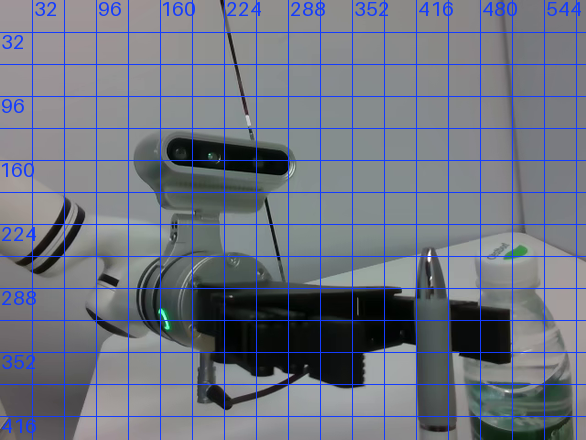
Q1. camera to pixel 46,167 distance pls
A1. 70.9 cm

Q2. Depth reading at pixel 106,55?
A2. 68.6 cm

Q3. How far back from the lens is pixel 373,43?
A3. 71.5 cm

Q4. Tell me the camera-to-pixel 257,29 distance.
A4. 70.1 cm

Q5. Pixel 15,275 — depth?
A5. 70.5 cm

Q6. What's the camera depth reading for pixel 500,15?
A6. 71.4 cm

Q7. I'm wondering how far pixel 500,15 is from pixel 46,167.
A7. 60.9 cm

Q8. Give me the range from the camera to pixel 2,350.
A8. 72.6 cm

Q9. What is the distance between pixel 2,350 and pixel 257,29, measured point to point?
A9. 52.9 cm

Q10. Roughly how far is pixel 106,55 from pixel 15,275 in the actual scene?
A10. 29.7 cm

